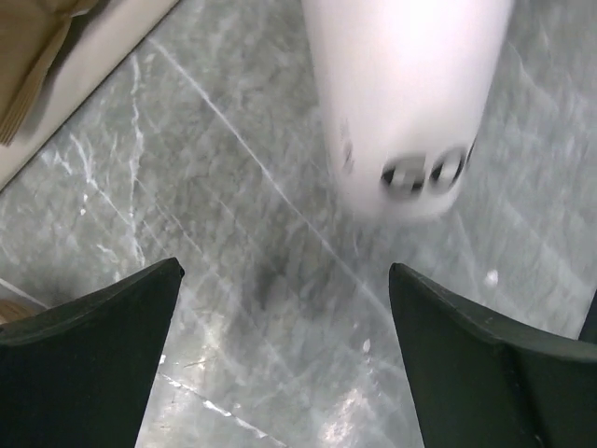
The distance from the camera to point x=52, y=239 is 26cm.
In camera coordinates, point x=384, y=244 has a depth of 27cm.
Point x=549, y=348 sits 7cm from the camera.
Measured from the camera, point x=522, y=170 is 28cm away.
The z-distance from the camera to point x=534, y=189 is 28cm.
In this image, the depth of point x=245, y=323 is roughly 26cm.
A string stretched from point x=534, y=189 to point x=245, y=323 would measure 24cm.
